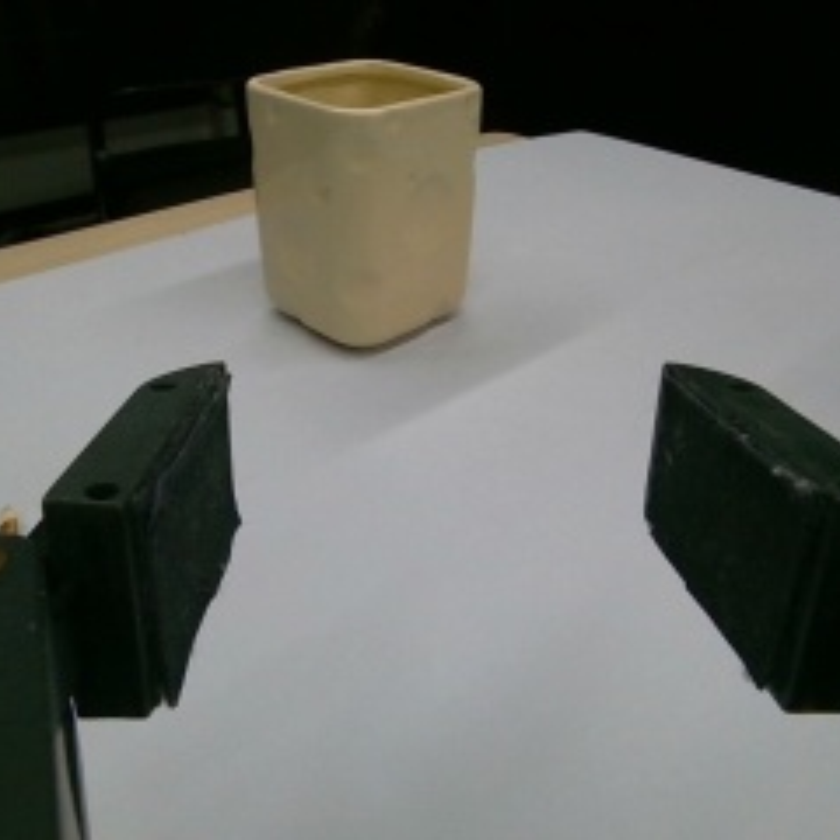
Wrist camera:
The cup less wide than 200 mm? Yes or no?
Yes.
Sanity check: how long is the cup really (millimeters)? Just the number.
139
